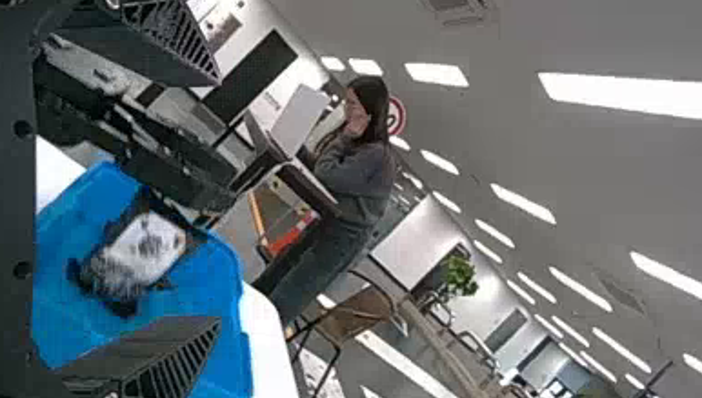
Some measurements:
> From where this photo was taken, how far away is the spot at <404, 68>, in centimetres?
~489.9 centimetres
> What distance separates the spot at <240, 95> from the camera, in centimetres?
~785.9 centimetres
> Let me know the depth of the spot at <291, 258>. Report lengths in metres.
~1.768 metres
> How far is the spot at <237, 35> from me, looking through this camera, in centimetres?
~741.3 centimetres
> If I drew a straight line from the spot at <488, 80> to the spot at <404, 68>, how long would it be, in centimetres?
~150.1 centimetres
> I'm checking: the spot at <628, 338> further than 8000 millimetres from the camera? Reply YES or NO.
NO
